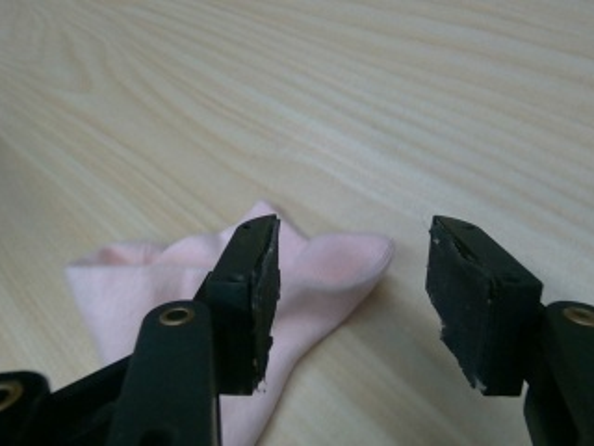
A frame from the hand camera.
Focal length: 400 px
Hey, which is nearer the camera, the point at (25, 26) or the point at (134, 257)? the point at (134, 257)
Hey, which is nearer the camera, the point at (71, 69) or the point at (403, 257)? the point at (403, 257)
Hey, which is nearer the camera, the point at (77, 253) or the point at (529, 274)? the point at (529, 274)
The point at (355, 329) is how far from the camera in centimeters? 13.6 cm
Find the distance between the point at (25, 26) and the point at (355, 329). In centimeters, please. 29.4 cm
